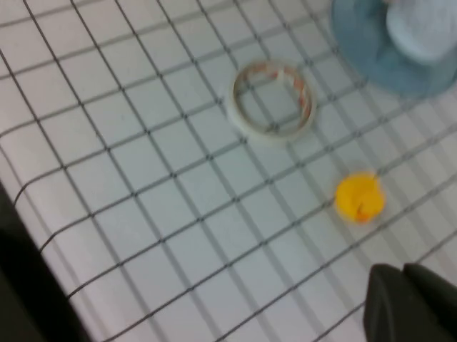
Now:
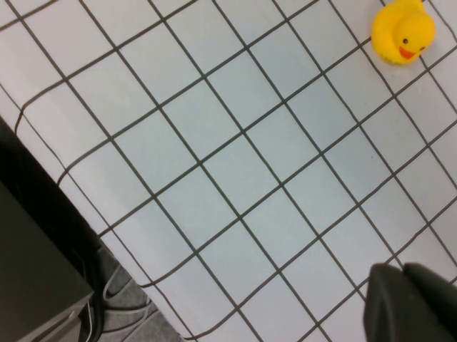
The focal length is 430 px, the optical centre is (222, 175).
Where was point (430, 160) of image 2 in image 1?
hidden
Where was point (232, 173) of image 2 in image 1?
[216, 300]
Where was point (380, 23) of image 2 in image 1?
[343, 189]
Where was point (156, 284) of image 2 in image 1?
out of view
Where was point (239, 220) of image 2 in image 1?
out of view
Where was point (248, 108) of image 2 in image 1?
[235, 246]
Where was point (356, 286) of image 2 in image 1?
out of view
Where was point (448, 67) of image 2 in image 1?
[399, 227]
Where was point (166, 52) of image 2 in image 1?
[175, 197]
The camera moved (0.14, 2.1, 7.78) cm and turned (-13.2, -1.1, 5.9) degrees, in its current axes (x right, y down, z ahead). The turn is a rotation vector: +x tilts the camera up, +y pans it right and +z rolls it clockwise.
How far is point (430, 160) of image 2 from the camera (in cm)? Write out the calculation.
Same point in image 1: hidden, so can't triangulate
Depth by eye ~ 34.2 cm
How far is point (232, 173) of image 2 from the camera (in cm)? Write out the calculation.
Same point in image 1: (216, 300)
Lens distortion: small
With the camera's turn undone = (216, 300) rotated by (13.2, 1.1, -5.9) degrees = (232, 197)
Parallax in y = 197 - 173 = 24 px
Pixels from centre = 197 - 175 = 22 px
Depth = (focal length * move down - pixels from centre * move ahead) / parallax = (430 * 2.1 - 22 * 7.78) / 24 = (903 - 171.16) / 24 = 731.84 / 24 = 30.5 cm
